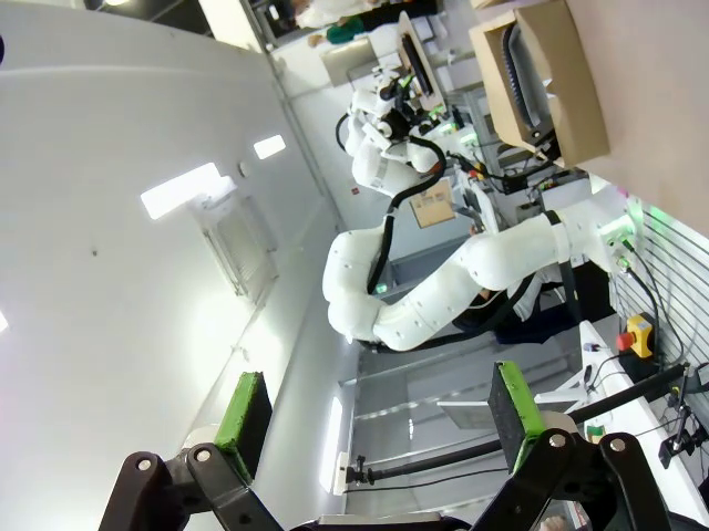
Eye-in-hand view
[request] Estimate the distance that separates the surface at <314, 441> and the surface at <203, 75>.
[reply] The real-world distance between the surface at <314, 441> and the surface at <203, 75> is approximately 355.7 cm.
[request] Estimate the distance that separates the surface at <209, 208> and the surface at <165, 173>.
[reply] The real-world distance between the surface at <209, 208> and the surface at <165, 173> is approximately 43.5 cm.
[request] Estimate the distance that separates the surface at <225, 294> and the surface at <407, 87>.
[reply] The real-world distance between the surface at <225, 294> and the surface at <407, 87> is approximately 226.5 cm.
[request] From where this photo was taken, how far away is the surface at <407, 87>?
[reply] Relative to the camera, the surface at <407, 87> sits at a depth of 88.2 cm.
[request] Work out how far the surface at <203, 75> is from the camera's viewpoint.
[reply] The estimated depth of the surface at <203, 75> from the camera is 338.0 cm.
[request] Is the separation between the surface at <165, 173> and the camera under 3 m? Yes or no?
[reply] yes
